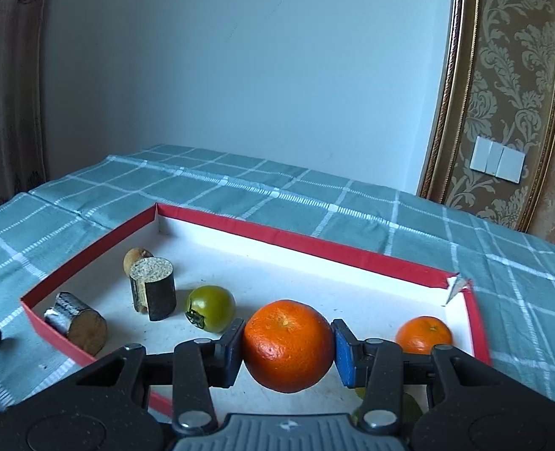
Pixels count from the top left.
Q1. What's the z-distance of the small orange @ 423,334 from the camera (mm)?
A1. 188 mm

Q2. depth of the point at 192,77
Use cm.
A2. 78.9 cm

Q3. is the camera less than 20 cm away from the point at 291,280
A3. no

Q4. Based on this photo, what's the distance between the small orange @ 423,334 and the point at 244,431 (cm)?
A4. 17.7 cm

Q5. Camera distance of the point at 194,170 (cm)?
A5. 53.1 cm

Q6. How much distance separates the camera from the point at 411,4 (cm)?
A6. 62.2 cm

